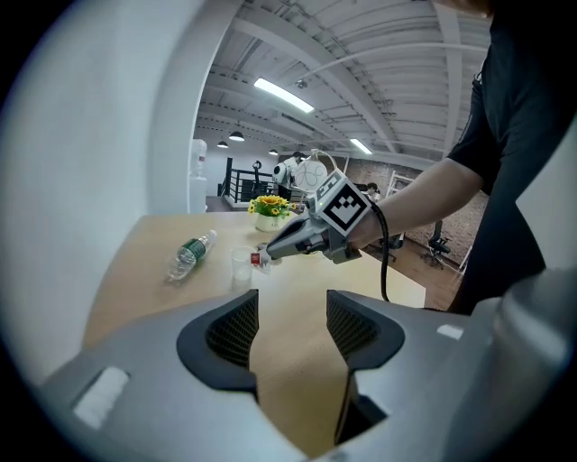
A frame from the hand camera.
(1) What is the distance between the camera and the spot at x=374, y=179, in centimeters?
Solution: Estimated at 414.6 cm.
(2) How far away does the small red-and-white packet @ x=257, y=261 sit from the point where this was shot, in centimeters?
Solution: The camera is 24.4 cm from the small red-and-white packet @ x=257, y=261.
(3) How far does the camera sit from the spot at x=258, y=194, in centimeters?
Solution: It's 273.7 cm away.
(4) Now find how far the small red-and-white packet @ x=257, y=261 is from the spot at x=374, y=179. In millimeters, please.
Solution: I'd say 5235 mm.
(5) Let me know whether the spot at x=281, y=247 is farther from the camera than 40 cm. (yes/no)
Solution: no
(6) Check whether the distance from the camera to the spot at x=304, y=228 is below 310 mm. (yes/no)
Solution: yes
